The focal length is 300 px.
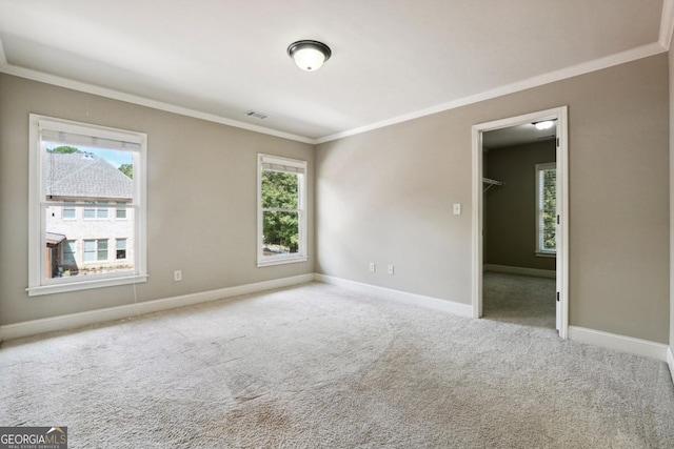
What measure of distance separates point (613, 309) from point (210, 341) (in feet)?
11.7

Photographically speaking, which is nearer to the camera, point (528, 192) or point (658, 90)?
point (658, 90)

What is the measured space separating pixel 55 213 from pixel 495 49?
14.4 feet

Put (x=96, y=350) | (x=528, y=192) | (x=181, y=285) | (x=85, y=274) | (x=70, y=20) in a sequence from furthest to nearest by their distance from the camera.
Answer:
1. (x=528, y=192)
2. (x=181, y=285)
3. (x=85, y=274)
4. (x=96, y=350)
5. (x=70, y=20)

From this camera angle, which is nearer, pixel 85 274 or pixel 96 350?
pixel 96 350

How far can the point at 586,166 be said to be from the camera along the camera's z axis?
2746mm

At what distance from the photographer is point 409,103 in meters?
3.70

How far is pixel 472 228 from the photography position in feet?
11.5

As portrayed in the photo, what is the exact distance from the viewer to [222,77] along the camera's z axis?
9.89ft

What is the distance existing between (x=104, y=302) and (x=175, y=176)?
5.31 ft

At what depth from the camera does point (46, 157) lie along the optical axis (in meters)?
3.00

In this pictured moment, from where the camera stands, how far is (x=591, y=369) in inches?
89.0

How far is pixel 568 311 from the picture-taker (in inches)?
111

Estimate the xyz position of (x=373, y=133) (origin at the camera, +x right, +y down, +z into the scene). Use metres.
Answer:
(0.54, -1.36, 4.51)

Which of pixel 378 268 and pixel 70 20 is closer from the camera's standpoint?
pixel 70 20

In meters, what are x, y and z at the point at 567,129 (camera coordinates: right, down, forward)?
(2.13, -0.88, 2.82)

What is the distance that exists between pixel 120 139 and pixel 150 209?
32.7 inches

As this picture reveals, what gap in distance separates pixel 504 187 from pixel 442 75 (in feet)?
13.9

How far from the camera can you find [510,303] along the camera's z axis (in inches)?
159

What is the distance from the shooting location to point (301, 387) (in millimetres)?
2018

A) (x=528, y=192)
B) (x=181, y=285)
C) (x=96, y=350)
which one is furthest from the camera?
(x=528, y=192)

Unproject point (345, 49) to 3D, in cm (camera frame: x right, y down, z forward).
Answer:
(7, -145, 252)

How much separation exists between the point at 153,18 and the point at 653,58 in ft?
12.6
